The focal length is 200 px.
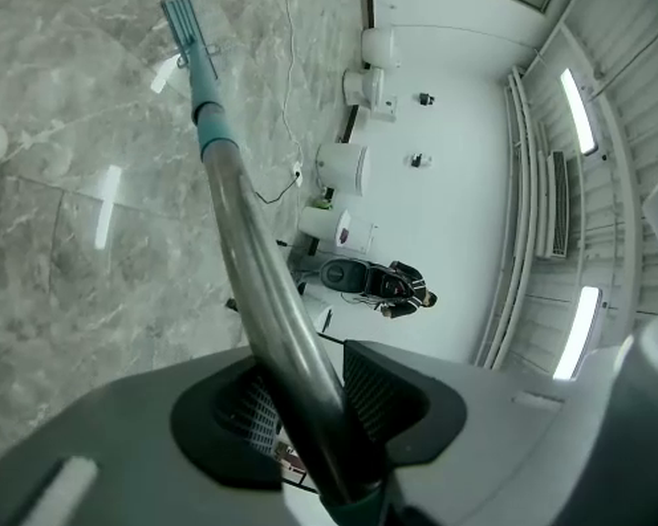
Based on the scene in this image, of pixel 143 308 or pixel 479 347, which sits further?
pixel 479 347

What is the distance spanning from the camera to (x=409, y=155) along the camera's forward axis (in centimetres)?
244.5

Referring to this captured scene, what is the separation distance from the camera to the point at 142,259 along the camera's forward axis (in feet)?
1.692

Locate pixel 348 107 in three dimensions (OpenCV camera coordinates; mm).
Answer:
(308, -2194, 2372)

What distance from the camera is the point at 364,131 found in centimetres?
255.1

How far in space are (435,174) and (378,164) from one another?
0.787 metres

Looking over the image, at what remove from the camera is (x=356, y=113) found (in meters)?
2.555

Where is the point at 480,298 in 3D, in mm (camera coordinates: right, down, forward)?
(1979, 493, 2298)

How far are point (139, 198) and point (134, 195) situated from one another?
0.81 inches

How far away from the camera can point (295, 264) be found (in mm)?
2111

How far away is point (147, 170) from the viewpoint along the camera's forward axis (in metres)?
0.436

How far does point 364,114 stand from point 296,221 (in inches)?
85.02

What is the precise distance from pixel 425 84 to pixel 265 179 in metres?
3.324

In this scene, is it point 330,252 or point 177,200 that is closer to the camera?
point 177,200

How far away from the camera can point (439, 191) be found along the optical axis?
2387mm

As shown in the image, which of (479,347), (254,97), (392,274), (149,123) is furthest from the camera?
(479,347)

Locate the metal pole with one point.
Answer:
(248, 266)

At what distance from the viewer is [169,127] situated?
0.441m
